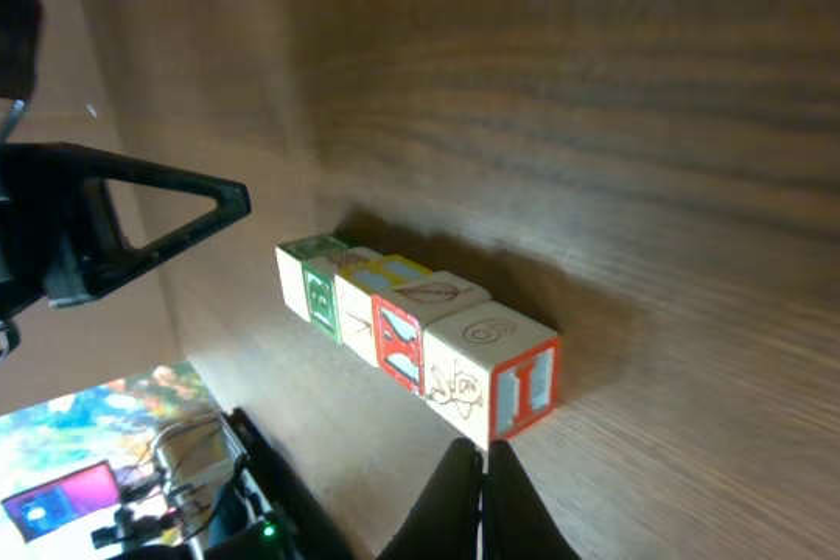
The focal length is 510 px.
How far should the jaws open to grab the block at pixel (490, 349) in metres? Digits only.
0.046
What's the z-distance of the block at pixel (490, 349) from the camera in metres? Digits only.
0.144
